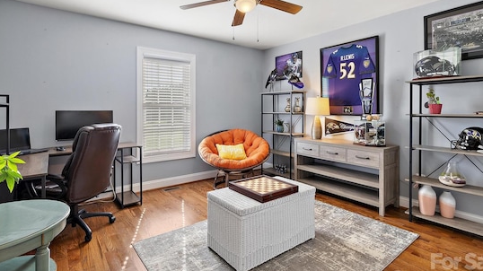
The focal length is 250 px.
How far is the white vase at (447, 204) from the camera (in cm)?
265.0
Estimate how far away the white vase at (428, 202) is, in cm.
272.5
